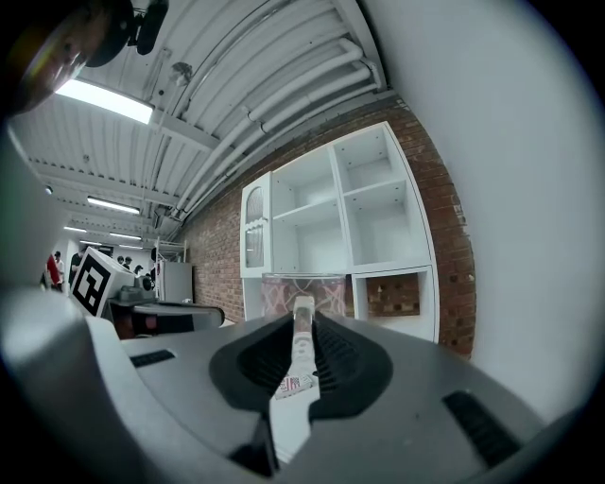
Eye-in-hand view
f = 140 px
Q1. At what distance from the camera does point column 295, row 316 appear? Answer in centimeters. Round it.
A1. It's roughly 11 centimeters from the lens.

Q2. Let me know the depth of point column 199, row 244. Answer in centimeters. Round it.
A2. Around 230 centimeters.

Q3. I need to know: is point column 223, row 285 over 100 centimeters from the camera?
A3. yes

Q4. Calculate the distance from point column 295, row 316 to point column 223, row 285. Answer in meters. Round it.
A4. My estimate is 1.89 meters.

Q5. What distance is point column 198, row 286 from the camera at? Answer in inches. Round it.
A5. Looks like 86 inches.

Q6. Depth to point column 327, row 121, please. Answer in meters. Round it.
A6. Its depth is about 1.10 meters.

